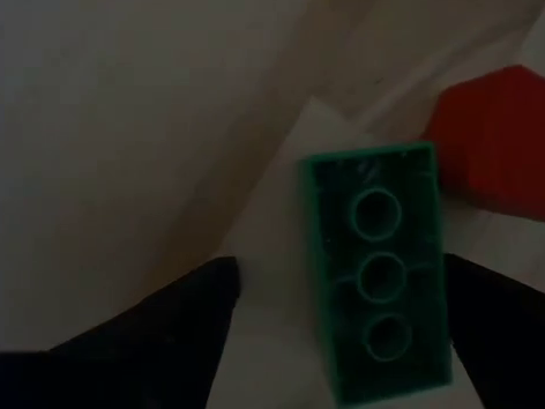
- Where's the red plastic cube at (x=517, y=140) relative to you, gripper frame, all three ways?
- Estimate: 0.038 m right, 0.040 m up and 0.014 m back.
- What's the z-distance of the upside-down green plastic brick at (x=378, y=276) from the camera?
- 0.088 m from the camera.
